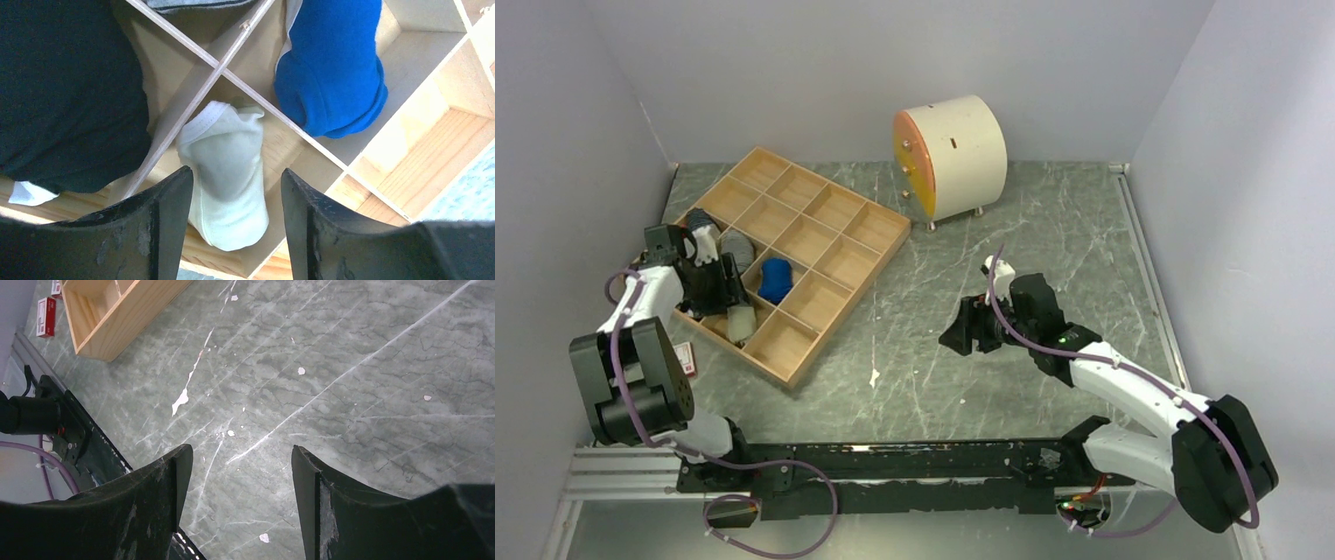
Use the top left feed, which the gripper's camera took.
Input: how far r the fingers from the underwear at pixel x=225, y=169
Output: 0.8 cm
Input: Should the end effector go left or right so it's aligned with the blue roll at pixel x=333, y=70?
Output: right
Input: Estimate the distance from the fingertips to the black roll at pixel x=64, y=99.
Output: 9.0 cm
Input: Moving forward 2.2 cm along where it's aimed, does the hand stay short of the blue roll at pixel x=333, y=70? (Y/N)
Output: Y
